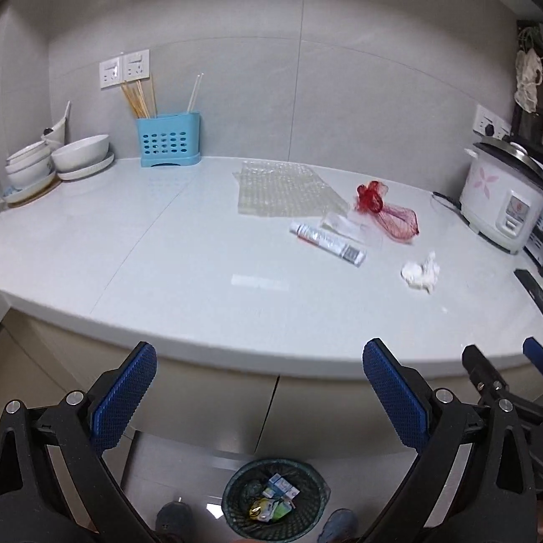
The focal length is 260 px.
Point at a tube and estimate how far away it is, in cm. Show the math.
Location: (327, 243)
Opposite edges: (291, 223), (363, 260)
Apparent span = √((363 - 291)² + (260 - 223)²) = 81 px
Actual span ≈ 11.0 cm
Depth = focal length · actual span / apparent span = 260 · 11.0 / 81 = 35.3 cm
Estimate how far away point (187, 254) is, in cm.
31.0
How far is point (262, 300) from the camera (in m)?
0.260
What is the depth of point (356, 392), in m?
0.287
